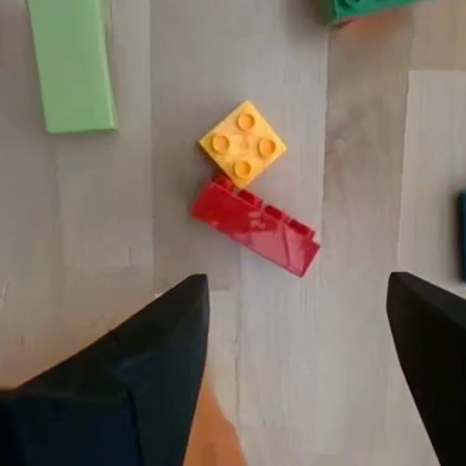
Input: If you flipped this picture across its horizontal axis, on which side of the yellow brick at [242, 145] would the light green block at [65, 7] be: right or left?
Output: left
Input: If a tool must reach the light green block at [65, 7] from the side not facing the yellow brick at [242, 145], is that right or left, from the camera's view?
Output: left
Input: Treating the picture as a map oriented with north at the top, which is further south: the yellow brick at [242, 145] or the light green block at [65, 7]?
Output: the yellow brick
